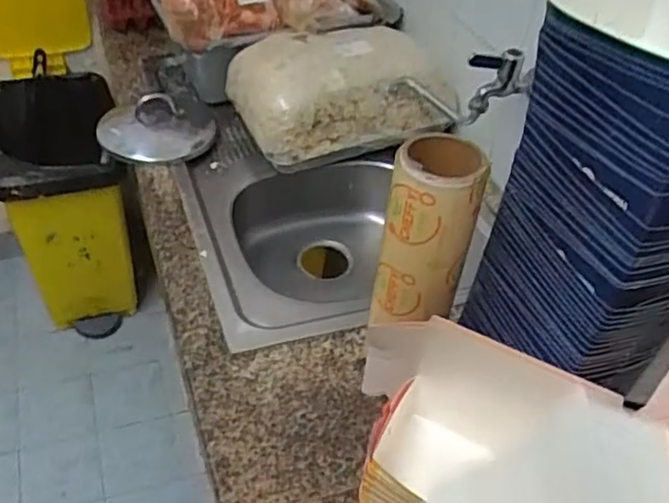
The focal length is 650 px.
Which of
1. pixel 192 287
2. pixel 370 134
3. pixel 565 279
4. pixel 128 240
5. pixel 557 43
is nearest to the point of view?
pixel 557 43

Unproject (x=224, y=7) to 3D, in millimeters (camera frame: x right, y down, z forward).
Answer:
(-206, -452, 1230)

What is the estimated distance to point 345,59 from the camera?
3.689ft

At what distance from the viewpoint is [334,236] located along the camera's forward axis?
1255 millimetres

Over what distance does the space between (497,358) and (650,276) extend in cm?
14.3

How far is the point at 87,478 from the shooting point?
1.56m

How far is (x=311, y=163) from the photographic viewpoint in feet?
3.84

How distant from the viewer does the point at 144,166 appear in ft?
3.75

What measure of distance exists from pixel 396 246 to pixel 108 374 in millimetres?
1378

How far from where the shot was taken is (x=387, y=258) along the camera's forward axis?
71.9 centimetres

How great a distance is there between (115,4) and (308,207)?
697mm

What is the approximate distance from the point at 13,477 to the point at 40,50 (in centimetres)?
108.2

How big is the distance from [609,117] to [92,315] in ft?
5.57

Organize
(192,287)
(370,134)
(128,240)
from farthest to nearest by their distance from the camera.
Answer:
(128,240), (370,134), (192,287)

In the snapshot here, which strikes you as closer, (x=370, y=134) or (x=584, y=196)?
(x=584, y=196)

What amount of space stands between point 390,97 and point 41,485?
1.26 m

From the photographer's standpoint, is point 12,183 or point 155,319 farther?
point 155,319

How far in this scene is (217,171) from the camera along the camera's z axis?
3.808ft

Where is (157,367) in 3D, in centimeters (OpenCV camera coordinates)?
(-51.0, 33.4, 182.4)

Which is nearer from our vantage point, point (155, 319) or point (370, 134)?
point (370, 134)

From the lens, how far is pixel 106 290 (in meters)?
1.80

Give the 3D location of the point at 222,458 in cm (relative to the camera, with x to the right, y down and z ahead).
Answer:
(-13.1, 24.1, 73.3)

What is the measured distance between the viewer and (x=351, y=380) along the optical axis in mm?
825
